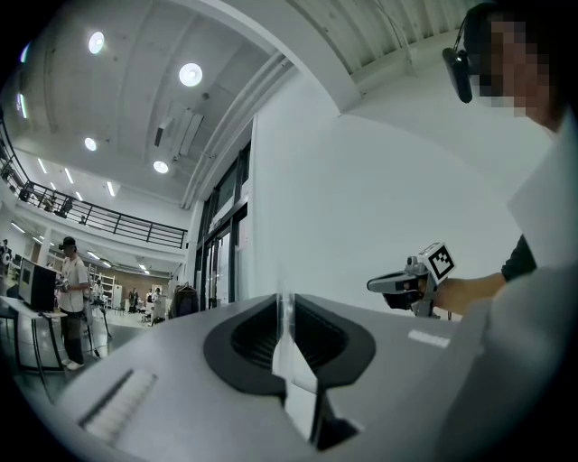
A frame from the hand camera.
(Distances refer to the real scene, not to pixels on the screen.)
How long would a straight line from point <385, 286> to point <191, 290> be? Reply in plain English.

I get 148.8 inches.

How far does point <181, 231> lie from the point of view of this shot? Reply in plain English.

I'd estimate 187.2 inches.

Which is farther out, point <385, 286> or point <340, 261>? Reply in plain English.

I'd go with point <340, 261>.

